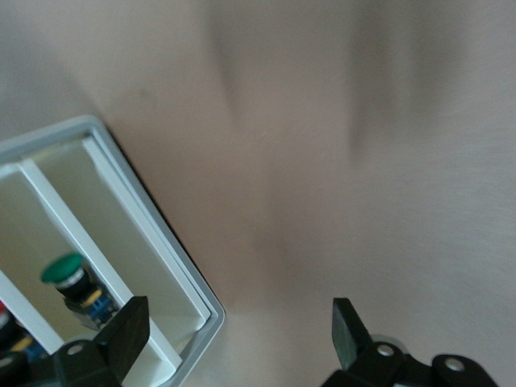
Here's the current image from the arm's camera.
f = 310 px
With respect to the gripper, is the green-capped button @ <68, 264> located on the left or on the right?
Left
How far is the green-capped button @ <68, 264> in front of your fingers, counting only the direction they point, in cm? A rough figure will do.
14 cm
